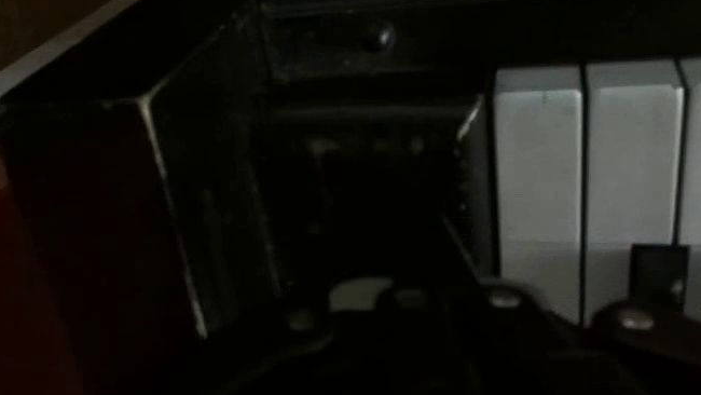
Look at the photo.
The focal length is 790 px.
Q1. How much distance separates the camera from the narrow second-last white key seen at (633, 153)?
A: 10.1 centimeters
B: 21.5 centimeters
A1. B

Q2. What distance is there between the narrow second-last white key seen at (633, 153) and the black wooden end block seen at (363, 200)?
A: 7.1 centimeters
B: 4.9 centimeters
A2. A

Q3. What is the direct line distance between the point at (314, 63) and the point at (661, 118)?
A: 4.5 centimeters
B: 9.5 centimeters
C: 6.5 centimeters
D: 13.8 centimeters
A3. B

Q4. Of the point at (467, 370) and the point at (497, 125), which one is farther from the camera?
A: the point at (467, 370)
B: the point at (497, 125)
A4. B

